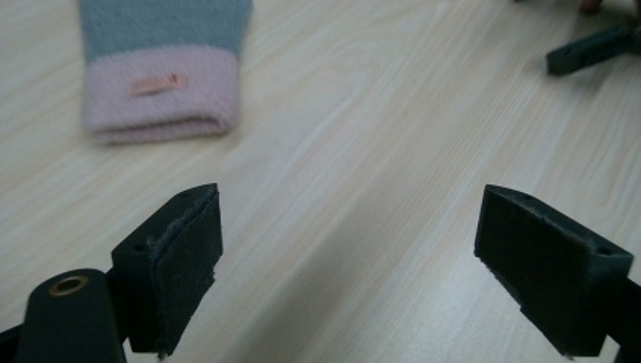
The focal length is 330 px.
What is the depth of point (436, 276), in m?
0.167
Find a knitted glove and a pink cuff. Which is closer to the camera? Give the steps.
Knitted glove: pixel (164, 43), depth: about 19.2 cm
Pink cuff: pixel (161, 91), depth: about 17.1 cm
Comparison: 17.1 < 19.2
Closer: pink cuff
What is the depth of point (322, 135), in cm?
19.5
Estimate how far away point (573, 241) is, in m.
0.064
